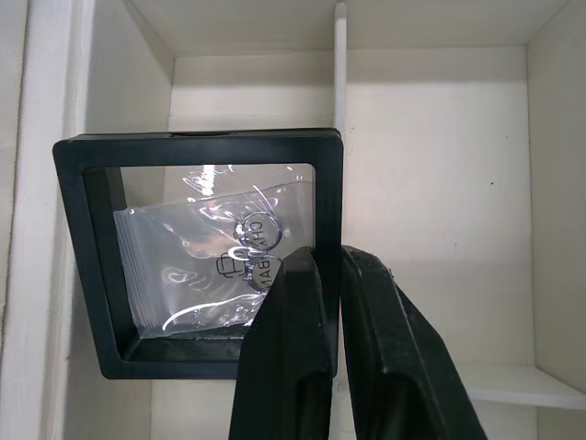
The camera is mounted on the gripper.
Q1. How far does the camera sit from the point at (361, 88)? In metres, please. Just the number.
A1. 0.163

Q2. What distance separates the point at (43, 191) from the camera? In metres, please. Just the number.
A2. 0.114

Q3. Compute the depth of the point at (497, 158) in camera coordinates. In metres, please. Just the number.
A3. 0.158

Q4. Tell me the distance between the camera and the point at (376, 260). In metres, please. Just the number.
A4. 0.084

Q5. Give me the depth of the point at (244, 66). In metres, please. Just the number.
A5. 0.167

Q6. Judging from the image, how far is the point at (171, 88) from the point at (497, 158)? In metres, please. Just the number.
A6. 0.152

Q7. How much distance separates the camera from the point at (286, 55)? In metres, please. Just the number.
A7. 0.164

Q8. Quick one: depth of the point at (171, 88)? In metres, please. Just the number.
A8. 0.170

